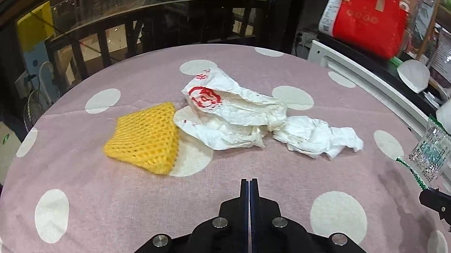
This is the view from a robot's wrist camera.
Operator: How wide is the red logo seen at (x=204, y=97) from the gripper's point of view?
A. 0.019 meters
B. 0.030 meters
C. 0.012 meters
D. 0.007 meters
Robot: B
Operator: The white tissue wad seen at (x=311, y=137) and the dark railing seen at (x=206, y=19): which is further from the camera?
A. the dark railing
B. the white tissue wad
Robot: A
